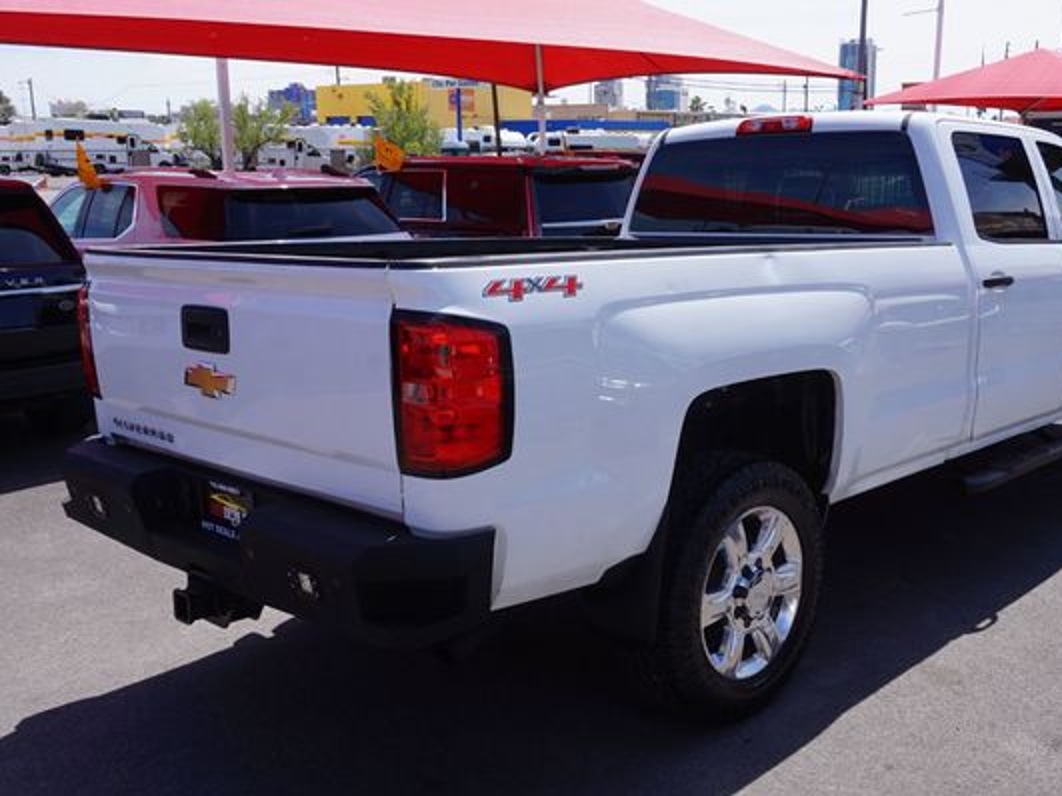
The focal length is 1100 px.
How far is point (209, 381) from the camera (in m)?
3.014
